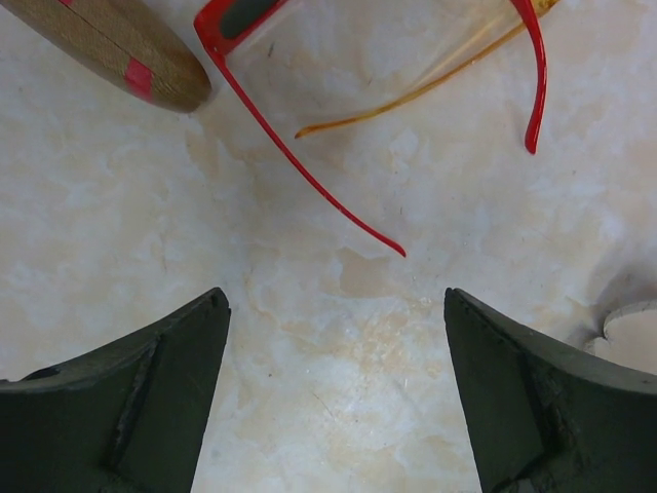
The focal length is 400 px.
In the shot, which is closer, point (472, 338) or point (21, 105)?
point (472, 338)

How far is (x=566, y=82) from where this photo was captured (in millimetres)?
236

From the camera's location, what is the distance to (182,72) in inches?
6.52

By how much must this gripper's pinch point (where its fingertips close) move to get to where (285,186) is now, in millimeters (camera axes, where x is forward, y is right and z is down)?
(76, -28, -53)

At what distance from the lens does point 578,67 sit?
0.235m

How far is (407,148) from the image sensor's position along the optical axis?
0.755 ft

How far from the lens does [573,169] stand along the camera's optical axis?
0.244m

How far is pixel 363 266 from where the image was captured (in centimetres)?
23.8

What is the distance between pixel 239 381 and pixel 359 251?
4.17 inches

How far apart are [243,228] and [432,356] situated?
0.140 meters

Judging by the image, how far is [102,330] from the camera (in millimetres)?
225

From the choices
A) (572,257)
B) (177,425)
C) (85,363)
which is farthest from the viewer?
(572,257)

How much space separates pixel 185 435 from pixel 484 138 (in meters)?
0.214

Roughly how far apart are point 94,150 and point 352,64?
14.6 centimetres

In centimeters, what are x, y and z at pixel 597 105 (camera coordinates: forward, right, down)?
(24.0, 16.0, -8.6)

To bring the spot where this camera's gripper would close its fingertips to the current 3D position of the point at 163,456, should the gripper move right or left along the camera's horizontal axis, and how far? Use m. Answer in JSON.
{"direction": "left", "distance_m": 0.041}

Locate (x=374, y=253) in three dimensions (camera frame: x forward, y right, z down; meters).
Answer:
(0.237, 0.024, 0.004)

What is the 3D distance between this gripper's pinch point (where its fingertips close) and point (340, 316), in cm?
9.4

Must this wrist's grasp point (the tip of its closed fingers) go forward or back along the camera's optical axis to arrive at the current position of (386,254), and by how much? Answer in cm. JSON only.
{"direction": "forward", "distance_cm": 8.9}

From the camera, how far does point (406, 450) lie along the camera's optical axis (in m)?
0.259

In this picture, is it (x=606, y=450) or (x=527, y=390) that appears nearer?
(x=606, y=450)

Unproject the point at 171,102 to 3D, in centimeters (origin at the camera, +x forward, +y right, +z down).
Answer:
(17.2, -7.0, -6.3)

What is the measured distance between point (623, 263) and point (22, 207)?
35.9cm

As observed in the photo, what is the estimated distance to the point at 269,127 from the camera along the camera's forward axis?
21.8cm

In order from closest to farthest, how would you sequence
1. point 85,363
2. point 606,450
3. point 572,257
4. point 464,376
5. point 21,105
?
point 606,450, point 85,363, point 464,376, point 21,105, point 572,257

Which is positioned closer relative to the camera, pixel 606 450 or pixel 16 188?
pixel 606 450

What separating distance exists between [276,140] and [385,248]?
87 millimetres
